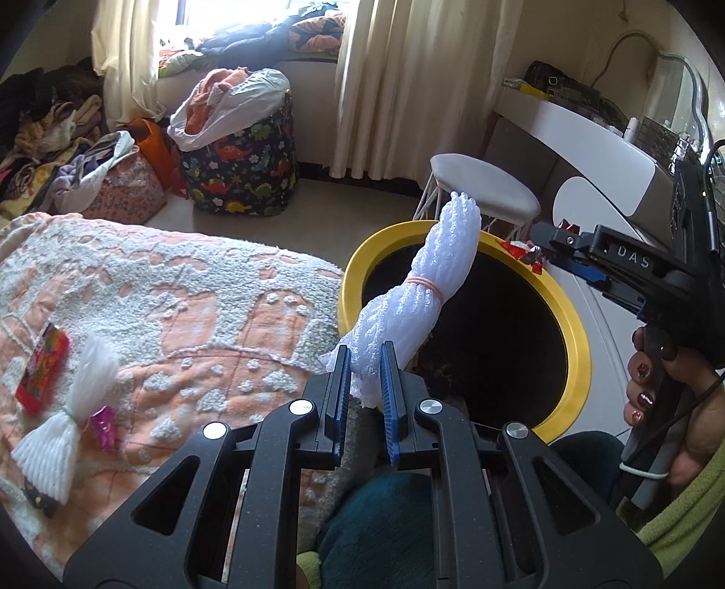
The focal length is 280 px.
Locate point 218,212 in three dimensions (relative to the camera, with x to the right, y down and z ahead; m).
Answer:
(-0.623, -0.328, 1.063)

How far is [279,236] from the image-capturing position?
1.063m

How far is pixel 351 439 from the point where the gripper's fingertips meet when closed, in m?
0.112

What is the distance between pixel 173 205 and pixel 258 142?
0.639 metres

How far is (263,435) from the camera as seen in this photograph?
0.062 meters

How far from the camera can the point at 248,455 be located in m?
0.062

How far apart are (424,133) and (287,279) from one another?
112.9 centimetres

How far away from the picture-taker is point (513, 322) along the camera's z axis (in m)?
0.332

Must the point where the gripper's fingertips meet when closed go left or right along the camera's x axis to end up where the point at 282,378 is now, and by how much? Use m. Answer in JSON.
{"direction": "left", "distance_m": 0.059}

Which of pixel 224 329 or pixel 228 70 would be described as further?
pixel 228 70

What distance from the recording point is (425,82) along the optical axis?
911mm

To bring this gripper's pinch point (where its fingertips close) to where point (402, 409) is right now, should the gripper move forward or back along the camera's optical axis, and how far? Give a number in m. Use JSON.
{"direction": "back", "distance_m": 0.053}

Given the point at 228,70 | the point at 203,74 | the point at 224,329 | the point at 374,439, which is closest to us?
the point at 224,329

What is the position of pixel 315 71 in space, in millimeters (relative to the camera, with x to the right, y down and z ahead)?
(-208, -959, 950)

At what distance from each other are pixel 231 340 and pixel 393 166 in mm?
1212

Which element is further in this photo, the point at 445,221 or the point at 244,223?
the point at 244,223

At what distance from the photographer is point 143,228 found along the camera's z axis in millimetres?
299

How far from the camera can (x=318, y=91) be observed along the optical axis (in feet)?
3.315

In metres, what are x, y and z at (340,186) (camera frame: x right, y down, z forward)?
(-0.109, -0.522, 1.362)

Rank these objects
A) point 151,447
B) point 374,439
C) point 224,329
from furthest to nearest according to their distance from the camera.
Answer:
1. point 374,439
2. point 224,329
3. point 151,447

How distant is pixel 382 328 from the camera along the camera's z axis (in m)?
0.127

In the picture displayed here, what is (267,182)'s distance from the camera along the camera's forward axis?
1005mm

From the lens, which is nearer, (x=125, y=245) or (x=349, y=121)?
(x=125, y=245)

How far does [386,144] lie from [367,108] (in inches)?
7.58

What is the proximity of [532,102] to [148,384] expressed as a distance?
1.166 meters

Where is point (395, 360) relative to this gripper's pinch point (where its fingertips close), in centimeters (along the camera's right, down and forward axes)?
(1.3, -0.7, -2.6)

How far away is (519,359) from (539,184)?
1.271m
